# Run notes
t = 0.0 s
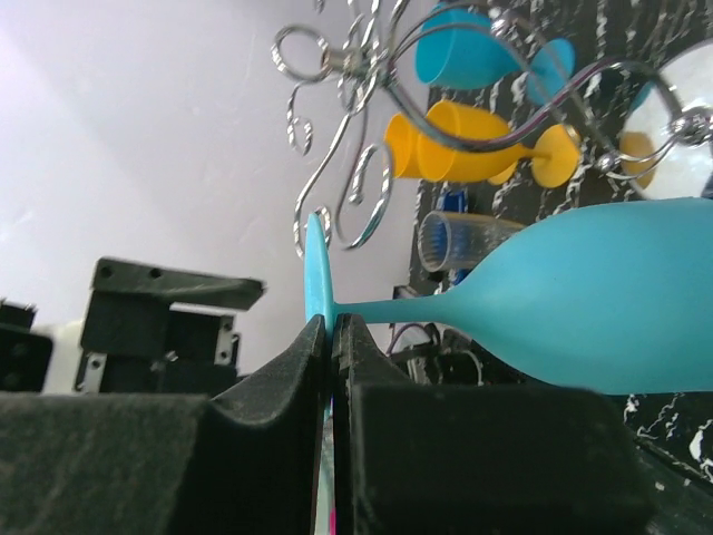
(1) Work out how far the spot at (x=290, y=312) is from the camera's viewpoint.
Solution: About 875 millimetres.
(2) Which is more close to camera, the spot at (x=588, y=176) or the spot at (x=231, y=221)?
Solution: The spot at (x=588, y=176).
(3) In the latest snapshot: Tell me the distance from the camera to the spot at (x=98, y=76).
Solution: About 667 millimetres.
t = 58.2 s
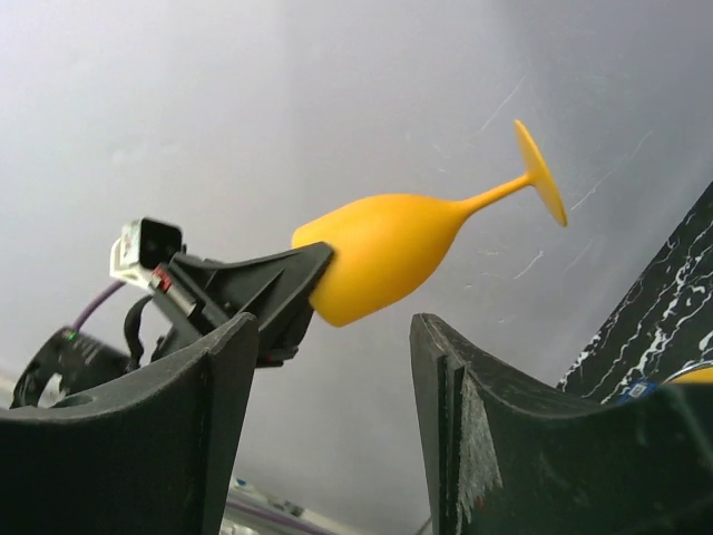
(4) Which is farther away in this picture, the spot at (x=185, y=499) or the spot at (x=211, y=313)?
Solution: The spot at (x=211, y=313).
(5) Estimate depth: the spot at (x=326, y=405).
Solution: About 691 millimetres.
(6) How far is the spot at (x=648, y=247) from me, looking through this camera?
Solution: About 668 millimetres.
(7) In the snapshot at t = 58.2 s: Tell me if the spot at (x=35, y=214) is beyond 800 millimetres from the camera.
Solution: No.
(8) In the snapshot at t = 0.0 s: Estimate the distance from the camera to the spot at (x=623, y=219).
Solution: About 166 millimetres.
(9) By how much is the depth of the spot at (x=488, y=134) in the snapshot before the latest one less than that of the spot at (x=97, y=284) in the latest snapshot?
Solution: 159 millimetres.
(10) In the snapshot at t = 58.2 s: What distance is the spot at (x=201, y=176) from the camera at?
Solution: About 583 millimetres.
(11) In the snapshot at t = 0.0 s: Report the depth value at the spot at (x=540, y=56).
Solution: About 541 millimetres.
